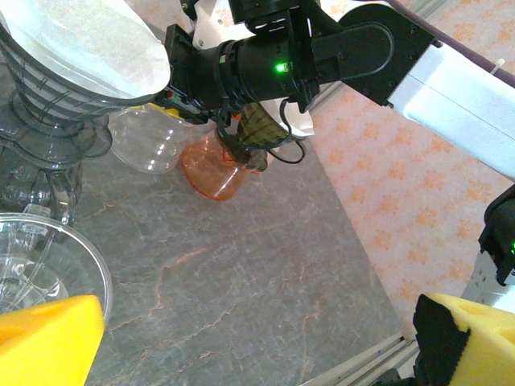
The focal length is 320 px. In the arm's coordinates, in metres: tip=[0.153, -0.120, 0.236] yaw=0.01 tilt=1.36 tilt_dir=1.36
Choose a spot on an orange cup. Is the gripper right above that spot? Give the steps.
Orange cup: at (211, 167)
Spot straight below the gripper: below the picture
Gap right in the picture ~ 0.085 m
Gap up in the picture ~ 0.306 m
Picture right, in the arm's axes = (cos(yaw), sin(yaw)) = (cos(0.01), sin(0.01)) = (1.000, 0.010)
Picture up, in the arm's axes = (-sin(yaw), cos(yaw)) = (-0.010, 1.000)
Move = gap right * picture right + gap up * picture up = 0.085 * (1.000, 0.010) + 0.306 * (-0.010, 1.000) = (0.082, 0.307) m
Goal = tip + move = (0.153, -0.120) + (0.082, 0.307) = (0.235, 0.187) m
Length of the move = sqrt(0.082**2 + 0.307**2) = 0.318 m
Lined up (within 0.02 m)? 0.318 >= 0.02, so no
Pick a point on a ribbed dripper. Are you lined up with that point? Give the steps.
Ribbed dripper: at (48, 92)
Spot straight below the gripper: below the picture
Gap right in the picture ~ -0.093 m
Gap up in the picture ~ 0.129 m
Picture right, in the arm's axes = (cos(yaw), sin(yaw)) = (cos(0.01), sin(0.01)) = (1.000, 0.010)
Picture up, in the arm's axes = (-sin(yaw), cos(yaw)) = (-0.010, 1.000)
Move = gap right * picture right + gap up * picture up = -0.093 * (1.000, 0.010) + 0.129 * (-0.010, 1.000) = (-0.094, 0.128) m
Goal = tip + move = (0.153, -0.120) + (-0.094, 0.128) = (0.059, 0.008) m
Length of the move = sqrt((-0.094)**2 + 0.128**2) = 0.159 m
Lined up (within 0.02 m)? 0.159 >= 0.02, so no
